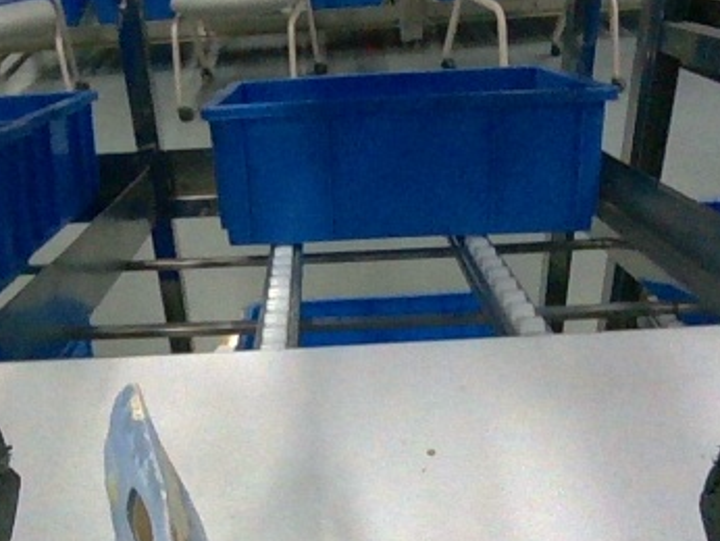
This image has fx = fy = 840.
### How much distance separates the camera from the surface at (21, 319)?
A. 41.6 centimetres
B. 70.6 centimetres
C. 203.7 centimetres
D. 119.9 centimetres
B. 70.6 centimetres

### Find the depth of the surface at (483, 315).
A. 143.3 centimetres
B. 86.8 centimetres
B. 86.8 centimetres

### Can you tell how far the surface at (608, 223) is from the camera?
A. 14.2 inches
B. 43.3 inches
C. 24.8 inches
B. 43.3 inches

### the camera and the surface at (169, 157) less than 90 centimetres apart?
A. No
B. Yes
A. No

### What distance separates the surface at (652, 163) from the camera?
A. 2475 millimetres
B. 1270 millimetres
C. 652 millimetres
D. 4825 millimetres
B. 1270 millimetres

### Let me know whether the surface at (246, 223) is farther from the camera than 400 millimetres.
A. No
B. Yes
B. Yes

